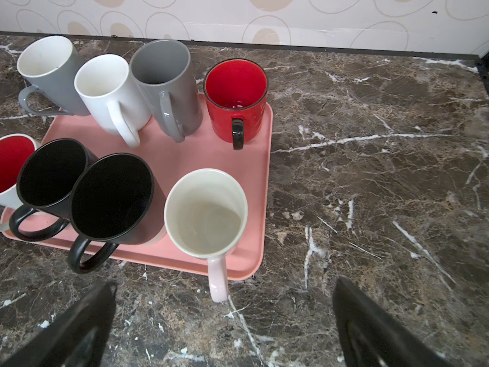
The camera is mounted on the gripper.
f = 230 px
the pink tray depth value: 36.0 cm
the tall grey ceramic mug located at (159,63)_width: 7.2 cm
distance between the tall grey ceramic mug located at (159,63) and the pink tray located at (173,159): 13.3 cm
